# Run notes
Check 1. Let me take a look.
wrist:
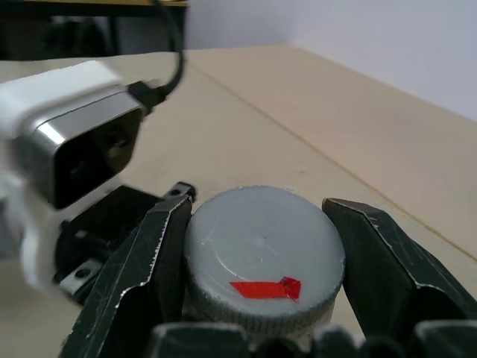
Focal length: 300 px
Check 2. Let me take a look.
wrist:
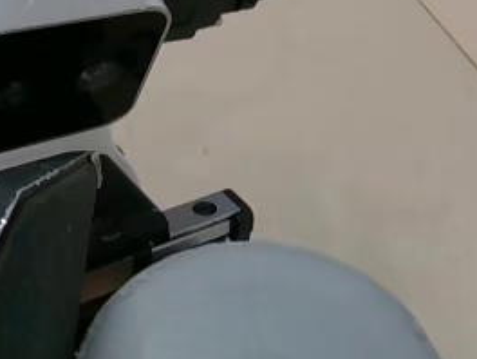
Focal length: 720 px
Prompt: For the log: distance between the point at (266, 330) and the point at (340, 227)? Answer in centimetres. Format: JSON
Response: {"answer_cm": 24.3}

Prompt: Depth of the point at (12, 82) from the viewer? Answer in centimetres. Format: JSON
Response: {"answer_cm": 12.5}

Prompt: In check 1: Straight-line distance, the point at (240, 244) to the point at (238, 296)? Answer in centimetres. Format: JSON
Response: {"answer_cm": 1.5}

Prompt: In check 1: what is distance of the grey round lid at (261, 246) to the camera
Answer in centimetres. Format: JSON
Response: {"answer_cm": 8.1}

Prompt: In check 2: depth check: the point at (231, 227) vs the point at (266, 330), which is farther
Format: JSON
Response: {"answer": "point at (231, 227)"}

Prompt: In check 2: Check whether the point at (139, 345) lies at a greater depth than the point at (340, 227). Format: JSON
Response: {"answer": false}

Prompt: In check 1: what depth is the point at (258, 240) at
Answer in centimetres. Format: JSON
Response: {"answer_cm": 8.3}

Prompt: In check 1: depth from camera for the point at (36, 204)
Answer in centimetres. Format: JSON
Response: {"answer_cm": 11.4}

